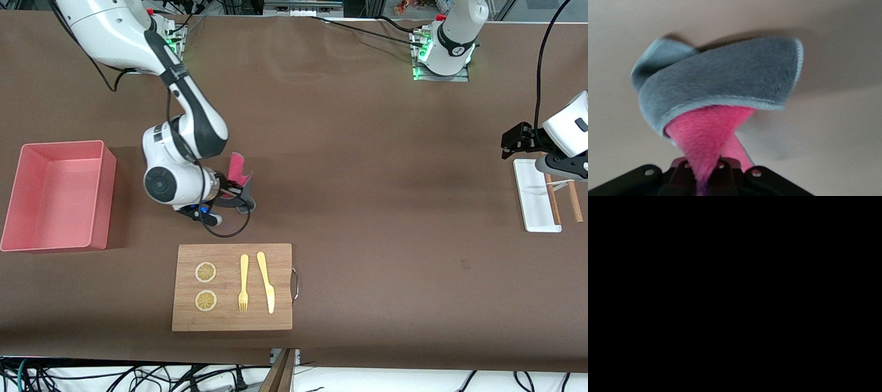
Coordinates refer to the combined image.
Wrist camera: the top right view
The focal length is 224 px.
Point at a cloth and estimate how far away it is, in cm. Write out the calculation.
Pixel: (718, 95)
Opposite edges: (660, 134), (802, 46)
Apparent size = √((802 - 660)² + (134 - 46)²) = 167 px
Actual size ≈ 12.3 cm
Depth = focal length · actual size / apparent size = 224 · 12.3 / 167 = 16.5 cm
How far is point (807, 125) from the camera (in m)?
0.21
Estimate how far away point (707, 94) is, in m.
0.15
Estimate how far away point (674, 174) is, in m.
0.11
